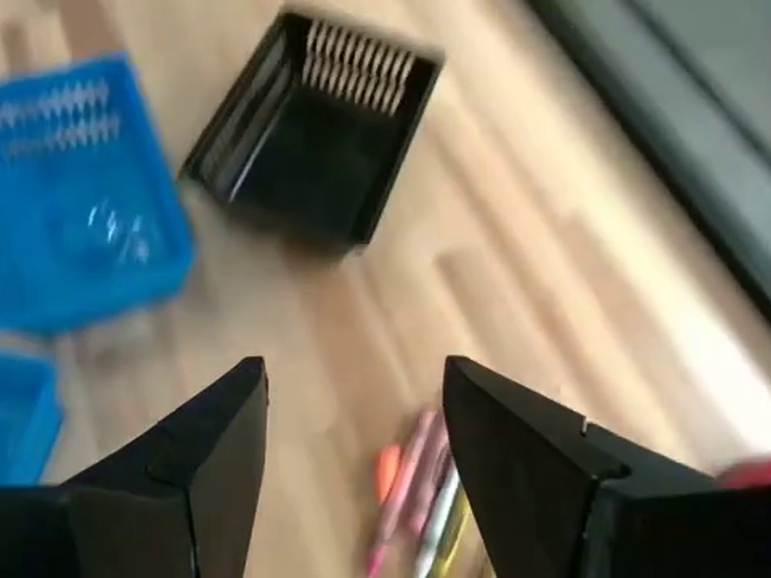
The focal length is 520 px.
the blue basket at 66,223 L-R distance from jaws: 17 cm to the left.
the black basket at 297,153 L-R distance from jaws: 2 cm to the left.
the black basket at 297,153 approach depth from fingertips: 28 cm.
fingertips to the blue basket at 66,223 along approach axis: 22 cm.
